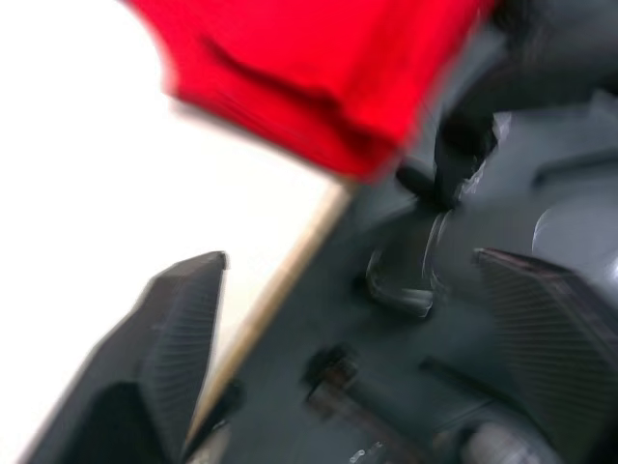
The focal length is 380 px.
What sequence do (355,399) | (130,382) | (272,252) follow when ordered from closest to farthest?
(130,382) < (272,252) < (355,399)

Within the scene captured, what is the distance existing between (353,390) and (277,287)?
28.37 inches

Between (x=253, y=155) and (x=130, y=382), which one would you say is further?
(x=253, y=155)

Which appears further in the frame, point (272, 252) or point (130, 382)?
point (272, 252)

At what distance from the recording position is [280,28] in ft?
0.579

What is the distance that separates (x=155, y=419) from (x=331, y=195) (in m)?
0.117

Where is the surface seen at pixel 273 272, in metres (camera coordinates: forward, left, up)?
(0.158, 0.015, -0.017)

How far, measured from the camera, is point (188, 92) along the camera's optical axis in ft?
0.563

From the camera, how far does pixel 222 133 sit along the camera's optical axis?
6.74 inches

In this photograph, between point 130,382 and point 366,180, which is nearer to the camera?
point 130,382

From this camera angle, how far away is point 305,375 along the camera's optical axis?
87.1 centimetres

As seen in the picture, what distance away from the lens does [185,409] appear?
0.238 feet

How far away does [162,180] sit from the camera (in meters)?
0.167

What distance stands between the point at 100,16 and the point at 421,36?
156mm

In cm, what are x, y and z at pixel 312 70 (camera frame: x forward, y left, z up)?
(16.8, -0.1, 7.1)

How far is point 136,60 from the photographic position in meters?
0.180

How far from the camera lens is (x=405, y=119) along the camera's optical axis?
16.1cm

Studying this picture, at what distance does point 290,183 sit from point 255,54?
0.204 feet

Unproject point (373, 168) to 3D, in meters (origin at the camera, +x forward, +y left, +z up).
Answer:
(0.163, -0.027, 0.027)

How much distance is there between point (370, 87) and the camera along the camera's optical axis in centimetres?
16.6

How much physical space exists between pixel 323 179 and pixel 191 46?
90 millimetres

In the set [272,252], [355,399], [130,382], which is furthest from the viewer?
[355,399]

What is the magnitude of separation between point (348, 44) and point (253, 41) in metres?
0.044
